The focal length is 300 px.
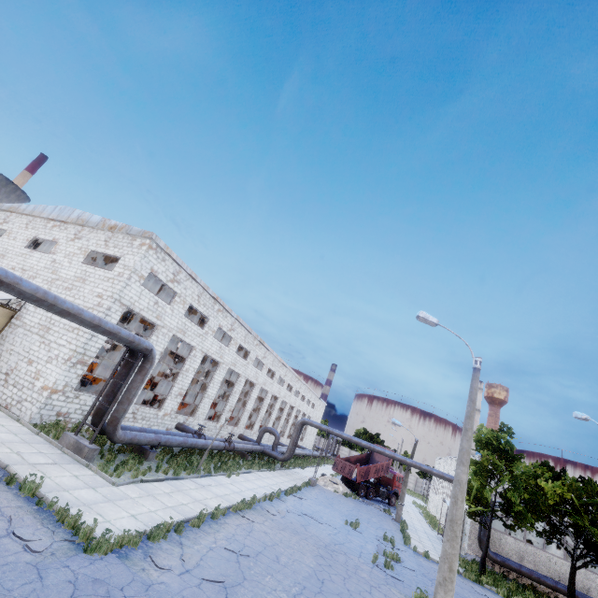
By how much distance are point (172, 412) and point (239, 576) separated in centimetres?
1651

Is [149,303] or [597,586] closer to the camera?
[149,303]

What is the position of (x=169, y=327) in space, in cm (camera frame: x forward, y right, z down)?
(2106, -912, 201)

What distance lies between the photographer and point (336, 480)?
102ft

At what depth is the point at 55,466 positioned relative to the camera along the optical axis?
1097 cm

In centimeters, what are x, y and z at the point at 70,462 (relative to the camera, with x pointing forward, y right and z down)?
(1179, -901, 647)

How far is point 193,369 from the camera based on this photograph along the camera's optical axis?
80.3 ft

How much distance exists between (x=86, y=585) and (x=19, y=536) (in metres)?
2.07

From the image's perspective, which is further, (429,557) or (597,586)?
(597,586)

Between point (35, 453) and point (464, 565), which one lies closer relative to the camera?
point (35, 453)

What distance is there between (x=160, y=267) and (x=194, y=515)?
1383 centimetres

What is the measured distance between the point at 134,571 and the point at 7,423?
1065cm

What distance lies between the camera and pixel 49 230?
21500 millimetres

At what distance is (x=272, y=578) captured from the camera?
942 centimetres

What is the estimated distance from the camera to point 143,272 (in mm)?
18172

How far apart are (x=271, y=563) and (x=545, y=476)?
20.5 meters

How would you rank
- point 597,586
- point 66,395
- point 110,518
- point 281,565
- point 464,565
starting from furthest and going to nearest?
point 597,586
point 464,565
point 66,395
point 281,565
point 110,518

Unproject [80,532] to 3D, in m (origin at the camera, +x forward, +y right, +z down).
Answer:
(7.48, -5.46, 5.84)

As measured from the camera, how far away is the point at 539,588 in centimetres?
2280

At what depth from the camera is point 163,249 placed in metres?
19.0

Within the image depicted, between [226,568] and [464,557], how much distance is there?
80.8 ft

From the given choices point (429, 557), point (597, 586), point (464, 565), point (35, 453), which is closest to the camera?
point (35, 453)

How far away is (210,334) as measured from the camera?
1005 inches
